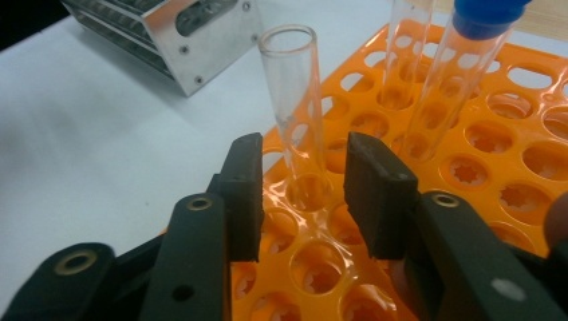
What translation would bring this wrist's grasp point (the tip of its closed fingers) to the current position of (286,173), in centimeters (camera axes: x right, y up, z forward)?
(-0.8, 0.1, 1.9)

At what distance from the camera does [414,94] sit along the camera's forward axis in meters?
0.144

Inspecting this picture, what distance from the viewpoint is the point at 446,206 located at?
0.068 meters

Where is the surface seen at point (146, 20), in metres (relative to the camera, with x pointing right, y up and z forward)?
(-0.094, 0.096, 0.199)

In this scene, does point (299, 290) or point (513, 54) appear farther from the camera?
point (513, 54)

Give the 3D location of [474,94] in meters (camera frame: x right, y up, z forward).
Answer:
(0.093, 0.032, 0.141)

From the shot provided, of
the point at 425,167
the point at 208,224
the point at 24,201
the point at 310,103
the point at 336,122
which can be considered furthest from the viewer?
the point at 24,201

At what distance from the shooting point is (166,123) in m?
0.240

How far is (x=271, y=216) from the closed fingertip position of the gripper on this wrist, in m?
0.024

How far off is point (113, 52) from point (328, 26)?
0.238m

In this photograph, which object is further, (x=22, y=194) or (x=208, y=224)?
(x=22, y=194)

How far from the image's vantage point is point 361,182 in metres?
0.085

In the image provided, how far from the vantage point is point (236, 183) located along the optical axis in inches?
2.98

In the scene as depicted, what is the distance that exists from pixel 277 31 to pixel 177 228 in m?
0.056

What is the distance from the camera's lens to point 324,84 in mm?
160

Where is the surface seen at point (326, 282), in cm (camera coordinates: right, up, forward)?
(1.5, -4.5, 10.5)

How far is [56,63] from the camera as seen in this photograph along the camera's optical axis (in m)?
0.330

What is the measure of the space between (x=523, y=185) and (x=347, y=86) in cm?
9.3

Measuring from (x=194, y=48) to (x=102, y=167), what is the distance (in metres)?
0.119

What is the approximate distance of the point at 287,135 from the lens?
89mm

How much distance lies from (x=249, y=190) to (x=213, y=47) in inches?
8.18

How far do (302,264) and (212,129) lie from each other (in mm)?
148

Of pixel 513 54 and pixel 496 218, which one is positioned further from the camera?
pixel 513 54

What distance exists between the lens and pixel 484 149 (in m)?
0.129

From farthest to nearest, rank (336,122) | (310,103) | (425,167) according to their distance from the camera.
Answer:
(336,122) > (425,167) > (310,103)

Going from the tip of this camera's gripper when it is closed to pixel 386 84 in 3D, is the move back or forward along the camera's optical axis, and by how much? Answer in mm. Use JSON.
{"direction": "forward", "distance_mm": 27}

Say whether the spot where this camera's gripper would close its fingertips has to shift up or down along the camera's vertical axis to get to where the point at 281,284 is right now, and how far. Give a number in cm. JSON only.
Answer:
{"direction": "down", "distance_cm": 3.8}
